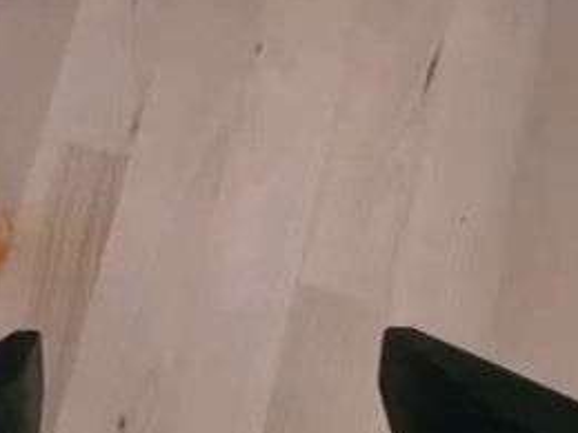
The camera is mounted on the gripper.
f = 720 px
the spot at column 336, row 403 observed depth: 343 mm
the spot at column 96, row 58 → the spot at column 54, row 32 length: 28 mm
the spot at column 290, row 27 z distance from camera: 383 mm
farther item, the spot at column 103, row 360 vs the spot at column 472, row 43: The spot at column 472, row 43
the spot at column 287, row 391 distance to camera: 341 mm
